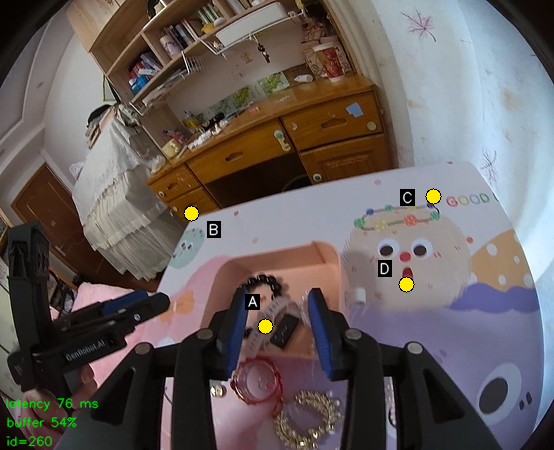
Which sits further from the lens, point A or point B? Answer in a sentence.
Comparing how far point B and point A are from the camera, the farther is point B.
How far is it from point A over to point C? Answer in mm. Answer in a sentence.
Point A and point C sit about 295 mm from each other.
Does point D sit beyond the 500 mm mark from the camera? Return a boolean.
False
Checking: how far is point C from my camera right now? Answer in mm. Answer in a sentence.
In camera coordinates, point C has a depth of 253 mm.
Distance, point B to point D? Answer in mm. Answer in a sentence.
Measured in 3D, the distance from point B to point D is 1167 mm.
